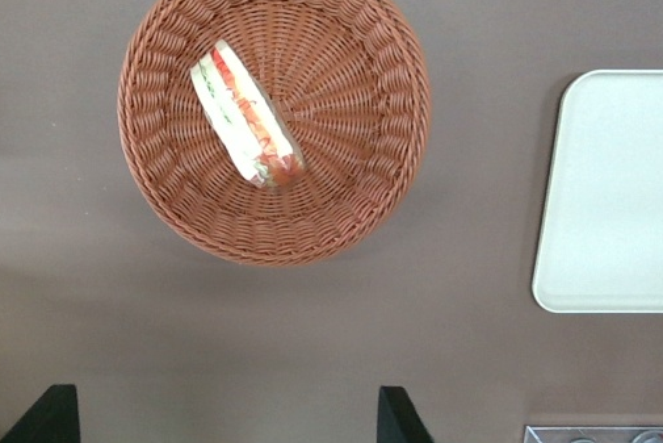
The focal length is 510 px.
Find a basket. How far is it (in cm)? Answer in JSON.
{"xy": [335, 55], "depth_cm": 50.2}
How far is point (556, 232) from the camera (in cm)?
56.1
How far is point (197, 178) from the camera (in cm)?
53.7
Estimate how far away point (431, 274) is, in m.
0.58
